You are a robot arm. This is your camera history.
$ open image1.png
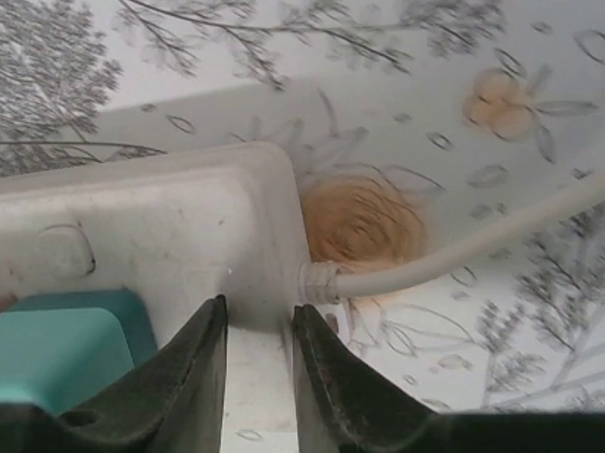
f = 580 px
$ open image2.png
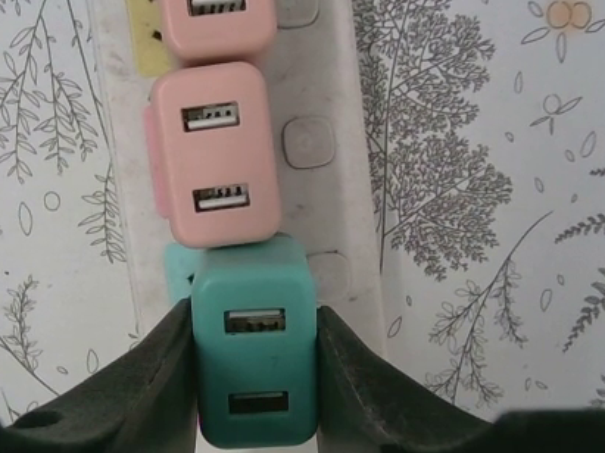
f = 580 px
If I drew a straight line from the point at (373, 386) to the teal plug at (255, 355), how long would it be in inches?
1.3 inches
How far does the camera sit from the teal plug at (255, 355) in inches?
4.6 inches
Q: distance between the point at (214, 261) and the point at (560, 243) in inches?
6.0 inches
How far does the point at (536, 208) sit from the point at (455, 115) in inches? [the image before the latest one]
1.2 inches
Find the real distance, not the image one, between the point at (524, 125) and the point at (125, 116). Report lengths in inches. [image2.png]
5.6 inches
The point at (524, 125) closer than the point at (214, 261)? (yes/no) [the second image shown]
no
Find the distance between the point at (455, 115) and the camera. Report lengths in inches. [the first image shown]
5.7 inches
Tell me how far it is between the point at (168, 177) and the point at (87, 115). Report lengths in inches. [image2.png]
3.4 inches
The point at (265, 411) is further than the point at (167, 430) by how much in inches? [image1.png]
3.8 inches
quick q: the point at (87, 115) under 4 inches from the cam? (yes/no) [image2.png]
no
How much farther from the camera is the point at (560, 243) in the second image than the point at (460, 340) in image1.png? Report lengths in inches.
2.2 inches
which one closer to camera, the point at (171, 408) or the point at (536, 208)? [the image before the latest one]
the point at (171, 408)
